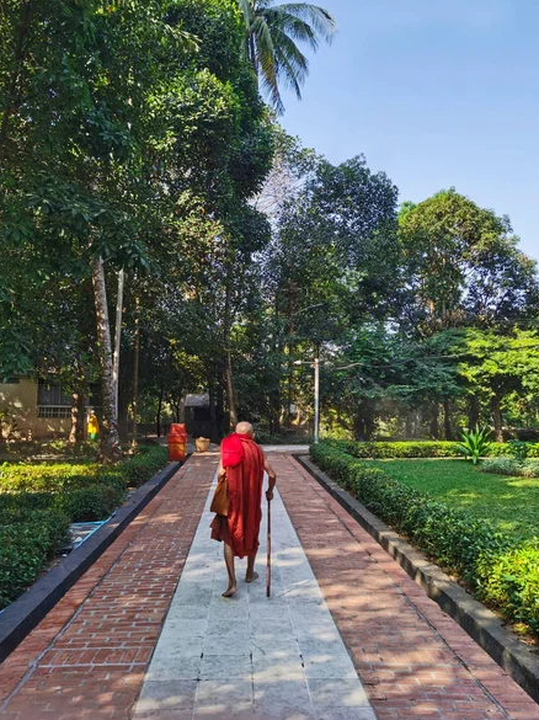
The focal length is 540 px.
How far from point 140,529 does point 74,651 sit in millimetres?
3824

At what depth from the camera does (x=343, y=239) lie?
3056 centimetres

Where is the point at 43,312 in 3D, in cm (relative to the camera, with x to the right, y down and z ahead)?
(-428, -91, 1018)

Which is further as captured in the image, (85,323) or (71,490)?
(85,323)

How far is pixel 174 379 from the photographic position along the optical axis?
29.9 metres

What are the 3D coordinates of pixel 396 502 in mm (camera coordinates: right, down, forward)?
(1773, 1986, 7488)

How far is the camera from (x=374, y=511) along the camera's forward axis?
8.56 metres

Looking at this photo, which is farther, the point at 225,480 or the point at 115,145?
the point at 115,145

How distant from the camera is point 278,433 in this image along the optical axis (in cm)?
3065

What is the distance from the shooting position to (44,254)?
753 centimetres

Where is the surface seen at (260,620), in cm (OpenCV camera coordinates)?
(-7, 210, 434)

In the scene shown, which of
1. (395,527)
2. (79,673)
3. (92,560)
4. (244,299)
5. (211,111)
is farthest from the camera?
(244,299)

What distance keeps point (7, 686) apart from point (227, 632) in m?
1.51

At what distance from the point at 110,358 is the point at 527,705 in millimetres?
12346

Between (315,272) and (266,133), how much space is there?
26.8 feet

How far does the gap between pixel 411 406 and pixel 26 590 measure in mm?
27428

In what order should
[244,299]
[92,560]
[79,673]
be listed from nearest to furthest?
1. [79,673]
2. [92,560]
3. [244,299]

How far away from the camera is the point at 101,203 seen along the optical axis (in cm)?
720

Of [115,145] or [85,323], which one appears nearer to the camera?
[115,145]

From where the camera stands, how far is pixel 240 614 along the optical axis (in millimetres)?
4478

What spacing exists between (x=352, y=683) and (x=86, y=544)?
4.05 m

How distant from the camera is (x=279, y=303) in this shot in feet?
99.2

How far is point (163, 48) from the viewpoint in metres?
8.93
